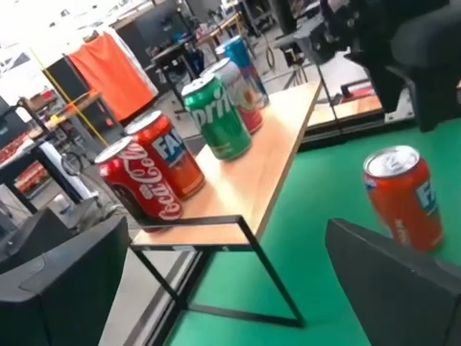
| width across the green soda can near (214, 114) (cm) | 5.8 |
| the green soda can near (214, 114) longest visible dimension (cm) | 12.8 |
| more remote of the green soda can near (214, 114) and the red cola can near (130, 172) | green soda can |
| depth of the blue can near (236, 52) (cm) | 54.8 |
